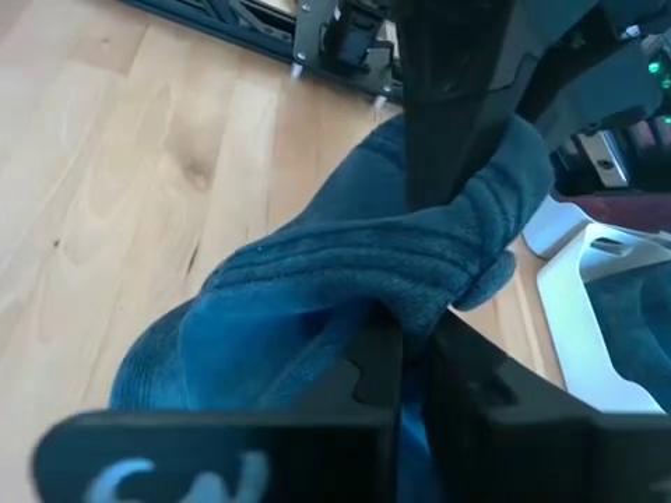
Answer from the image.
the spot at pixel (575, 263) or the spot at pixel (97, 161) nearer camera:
spot at pixel (97, 161)
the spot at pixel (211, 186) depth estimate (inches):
15.2
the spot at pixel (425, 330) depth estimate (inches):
3.5
